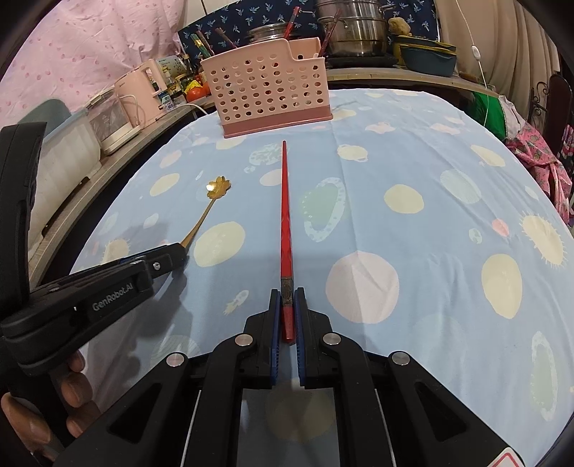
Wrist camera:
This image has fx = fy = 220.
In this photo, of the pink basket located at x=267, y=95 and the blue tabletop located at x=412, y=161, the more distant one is the pink basket.
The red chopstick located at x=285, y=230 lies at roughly 16.2 cm from the camera.
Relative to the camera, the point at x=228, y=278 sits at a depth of 15.1 cm.
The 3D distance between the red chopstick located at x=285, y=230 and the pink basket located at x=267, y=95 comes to 24.6 cm.
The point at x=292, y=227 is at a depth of 17.0 cm.
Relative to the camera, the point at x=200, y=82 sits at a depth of 87.7 cm.
